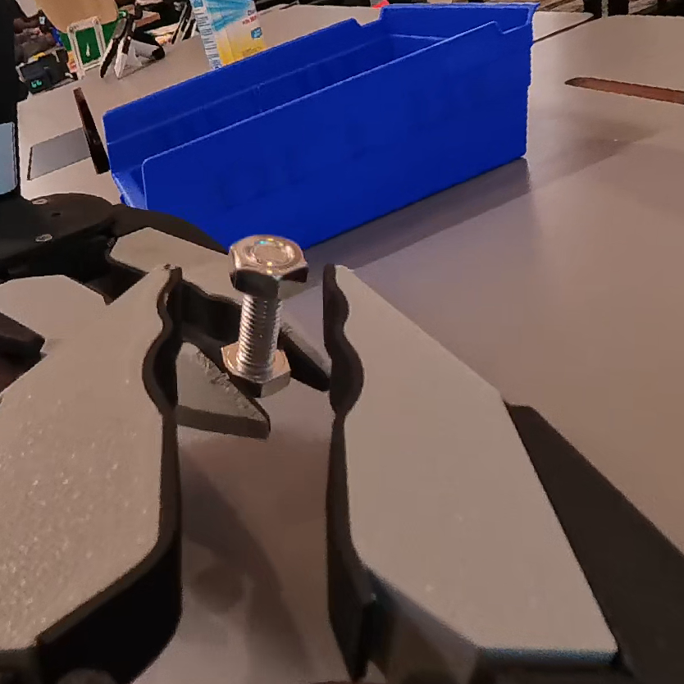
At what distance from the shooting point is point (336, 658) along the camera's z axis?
21.3 centimetres

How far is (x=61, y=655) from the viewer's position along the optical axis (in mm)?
61

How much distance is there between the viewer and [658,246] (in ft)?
1.219

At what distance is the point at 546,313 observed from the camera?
1.126 feet

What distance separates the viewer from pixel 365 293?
122mm

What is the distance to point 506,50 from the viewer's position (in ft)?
1.482

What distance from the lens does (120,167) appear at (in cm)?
56.1

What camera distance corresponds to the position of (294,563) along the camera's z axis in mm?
246
